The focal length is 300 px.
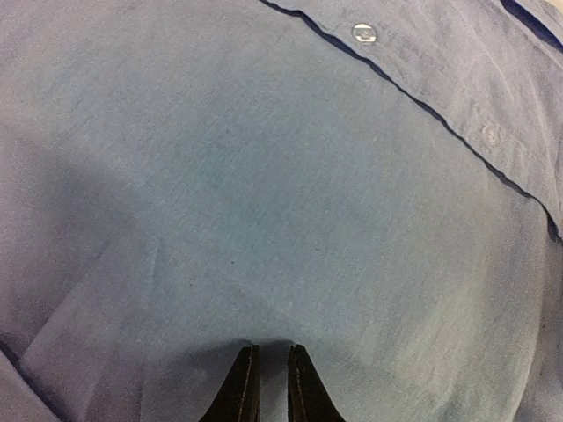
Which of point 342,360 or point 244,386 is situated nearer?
point 244,386

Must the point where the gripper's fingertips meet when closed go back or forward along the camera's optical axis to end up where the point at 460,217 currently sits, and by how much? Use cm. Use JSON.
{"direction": "forward", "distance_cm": 2.1}

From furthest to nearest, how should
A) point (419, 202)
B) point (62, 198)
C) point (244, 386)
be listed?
1. point (419, 202)
2. point (62, 198)
3. point (244, 386)

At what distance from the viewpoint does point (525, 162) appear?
0.127 meters

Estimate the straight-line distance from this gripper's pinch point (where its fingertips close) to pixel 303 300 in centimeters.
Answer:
2.4

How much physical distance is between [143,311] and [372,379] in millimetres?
86

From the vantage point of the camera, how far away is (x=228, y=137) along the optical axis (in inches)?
4.15

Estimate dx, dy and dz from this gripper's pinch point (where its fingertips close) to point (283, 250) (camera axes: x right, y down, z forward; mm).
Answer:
(4, -38, 7)

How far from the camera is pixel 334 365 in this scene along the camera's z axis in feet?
0.309

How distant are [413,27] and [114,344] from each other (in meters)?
0.202

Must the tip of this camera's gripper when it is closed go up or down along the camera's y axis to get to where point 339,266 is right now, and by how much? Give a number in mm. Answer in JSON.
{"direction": "up", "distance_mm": 32}

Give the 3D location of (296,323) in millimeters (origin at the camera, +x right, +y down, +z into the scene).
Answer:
(8, 39, 95)

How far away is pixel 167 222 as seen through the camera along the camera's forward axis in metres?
0.096

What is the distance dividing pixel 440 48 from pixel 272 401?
0.186 metres

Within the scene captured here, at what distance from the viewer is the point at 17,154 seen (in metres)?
0.091

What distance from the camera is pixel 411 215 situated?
0.110m

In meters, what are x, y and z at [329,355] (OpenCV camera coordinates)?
(0.020, 0.052, 0.095)

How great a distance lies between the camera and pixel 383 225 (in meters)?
0.108

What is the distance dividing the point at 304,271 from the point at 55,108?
0.388ft

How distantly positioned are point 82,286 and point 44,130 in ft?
0.212

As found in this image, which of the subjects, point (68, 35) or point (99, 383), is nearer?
point (99, 383)

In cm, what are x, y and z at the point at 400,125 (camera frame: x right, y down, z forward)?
(5.5, -3.5, 11.8)

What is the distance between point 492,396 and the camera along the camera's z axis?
0.100 meters

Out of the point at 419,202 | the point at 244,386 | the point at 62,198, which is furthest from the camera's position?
the point at 419,202

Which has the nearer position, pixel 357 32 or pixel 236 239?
pixel 236 239

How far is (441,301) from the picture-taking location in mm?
105

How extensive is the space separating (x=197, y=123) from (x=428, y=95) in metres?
0.106
